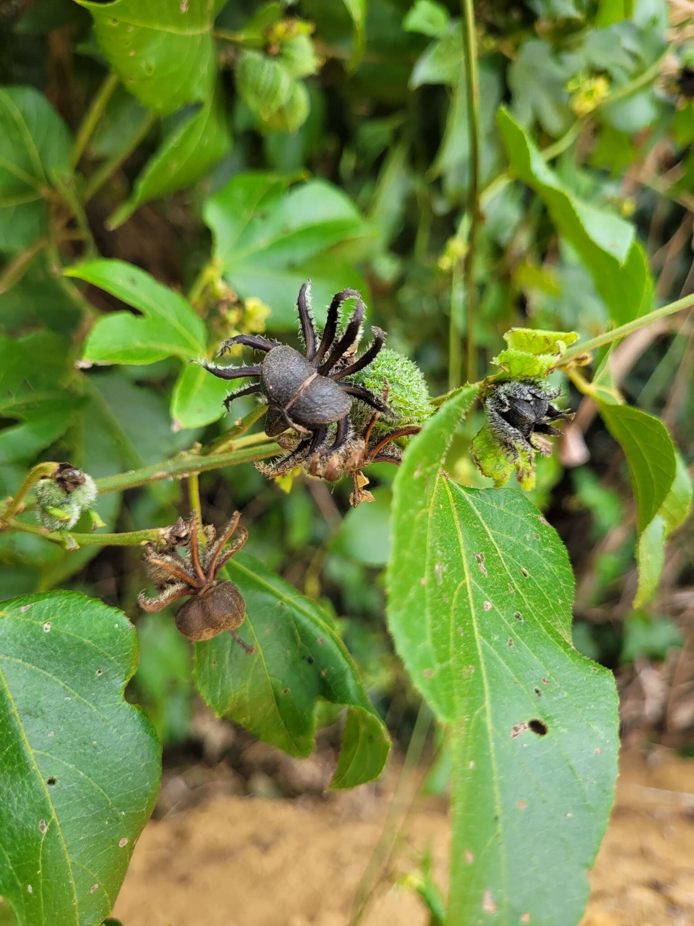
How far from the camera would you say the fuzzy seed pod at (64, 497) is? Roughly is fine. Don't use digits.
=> ninety-three millimetres
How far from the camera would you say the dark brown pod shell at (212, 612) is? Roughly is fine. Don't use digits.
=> ninety-seven millimetres
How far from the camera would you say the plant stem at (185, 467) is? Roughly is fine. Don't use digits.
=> ninety-nine millimetres
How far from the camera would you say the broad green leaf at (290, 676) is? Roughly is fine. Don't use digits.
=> one hundred ten millimetres
